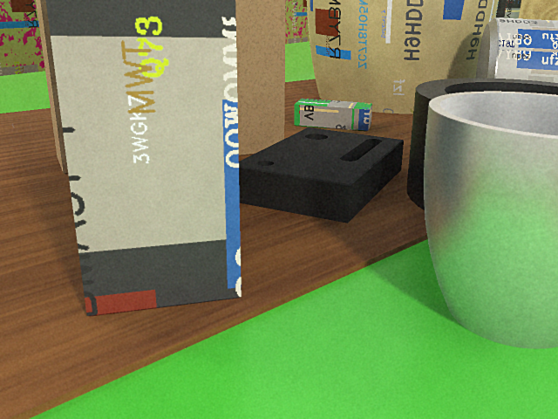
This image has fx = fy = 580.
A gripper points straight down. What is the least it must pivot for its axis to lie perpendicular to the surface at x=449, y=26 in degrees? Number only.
85

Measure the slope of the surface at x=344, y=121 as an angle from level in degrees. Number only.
90

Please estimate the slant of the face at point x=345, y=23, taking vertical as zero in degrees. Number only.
5

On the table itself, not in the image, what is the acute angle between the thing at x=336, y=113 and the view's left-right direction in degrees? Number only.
14

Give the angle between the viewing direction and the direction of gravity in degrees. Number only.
69

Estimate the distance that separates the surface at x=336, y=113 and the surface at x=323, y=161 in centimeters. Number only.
13.4

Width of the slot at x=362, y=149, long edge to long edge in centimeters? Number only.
0.8

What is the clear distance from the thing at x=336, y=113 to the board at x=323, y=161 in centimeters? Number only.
6.9

